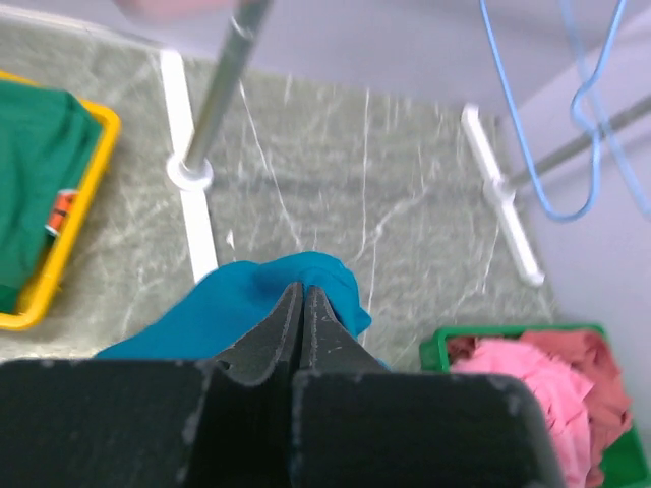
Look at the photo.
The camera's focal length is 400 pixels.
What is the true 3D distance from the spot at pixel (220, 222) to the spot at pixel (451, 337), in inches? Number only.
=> 14
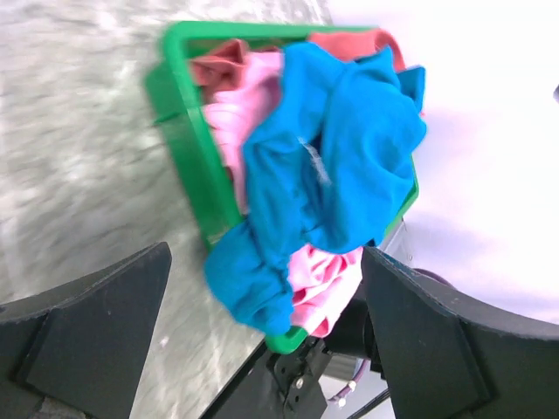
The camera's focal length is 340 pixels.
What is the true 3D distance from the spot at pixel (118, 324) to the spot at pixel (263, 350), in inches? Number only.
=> 10
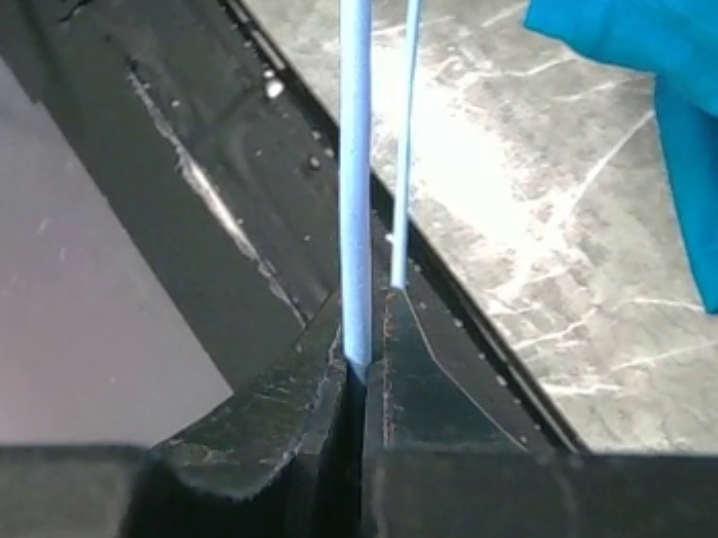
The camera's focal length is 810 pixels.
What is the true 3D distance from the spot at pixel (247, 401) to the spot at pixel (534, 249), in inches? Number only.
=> 11
